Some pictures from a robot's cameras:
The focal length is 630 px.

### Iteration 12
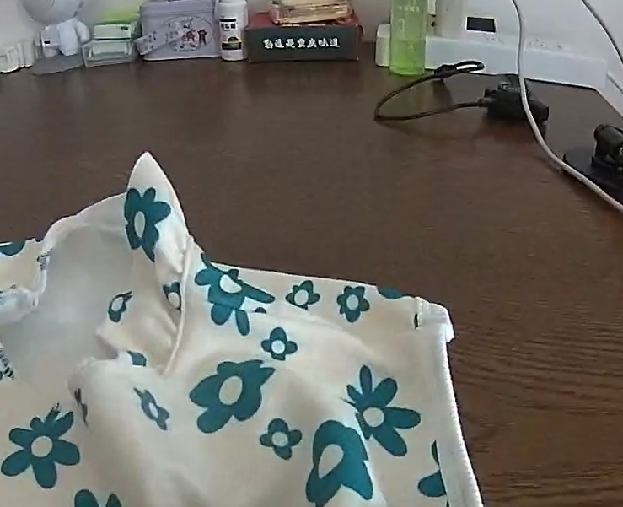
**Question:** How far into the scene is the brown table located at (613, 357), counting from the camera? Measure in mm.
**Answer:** ~222 mm

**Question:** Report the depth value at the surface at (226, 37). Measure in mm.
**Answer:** ~592 mm

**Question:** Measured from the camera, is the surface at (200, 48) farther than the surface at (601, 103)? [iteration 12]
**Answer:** yes

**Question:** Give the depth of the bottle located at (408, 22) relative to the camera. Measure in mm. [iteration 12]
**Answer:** ~525 mm


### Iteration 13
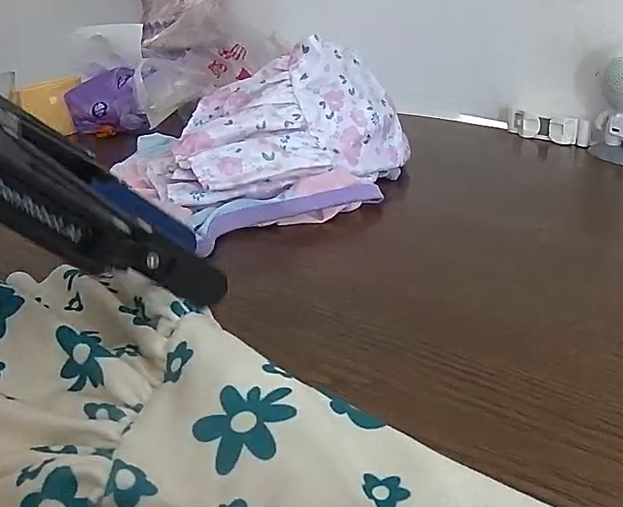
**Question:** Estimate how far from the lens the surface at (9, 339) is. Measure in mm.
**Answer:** ~223 mm

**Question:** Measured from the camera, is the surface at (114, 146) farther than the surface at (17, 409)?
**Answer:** yes

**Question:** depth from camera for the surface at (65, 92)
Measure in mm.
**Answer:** ~789 mm

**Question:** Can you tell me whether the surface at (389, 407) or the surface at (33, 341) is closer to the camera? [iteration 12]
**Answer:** the surface at (389, 407)

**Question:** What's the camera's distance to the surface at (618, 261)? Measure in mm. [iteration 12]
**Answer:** ~282 mm

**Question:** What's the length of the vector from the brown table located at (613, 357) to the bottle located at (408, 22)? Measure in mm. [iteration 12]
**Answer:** ~389 mm

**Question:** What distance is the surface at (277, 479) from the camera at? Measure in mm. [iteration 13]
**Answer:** ~167 mm

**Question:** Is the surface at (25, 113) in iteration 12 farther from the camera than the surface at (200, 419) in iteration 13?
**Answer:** yes

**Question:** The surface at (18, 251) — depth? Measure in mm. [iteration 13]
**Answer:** ~408 mm

